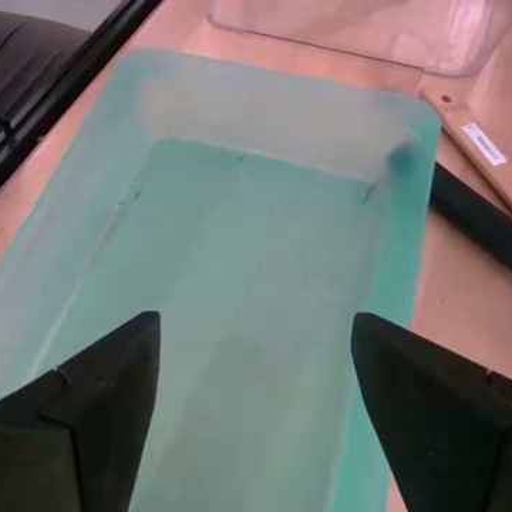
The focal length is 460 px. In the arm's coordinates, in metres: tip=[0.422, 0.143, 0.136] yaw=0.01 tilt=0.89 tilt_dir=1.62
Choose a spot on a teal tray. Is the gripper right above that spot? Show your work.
Teal tray: pixel (235, 226)
Where the gripper would land: (255, 434)
Error right in the image ≈ -0.009 m
Error up in the image ≈ 0.127 m
Image right, in the arm's axes = (cos(yaw), sin(yaw)) = (cos(0.01), sin(0.01)) = (1.000, 0.010)
Image up, in the arm's axes = (-sin(yaw), cos(yaw)) = (-0.010, 1.000)
Move = error right * image right + error up * image up = -0.009 * (1.000, 0.010) + 0.127 * (-0.010, 1.000) = (-0.010, 0.127) m
Goal = tip + move = (0.422, 0.143) + (-0.010, 0.127) = (0.412, 0.270) m
Distance to move = sqrt((-0.010)^2 + 0.127^2) = 0.127 m
Lined up (within 0.02 m)? 0.127 >= 0.02, so no
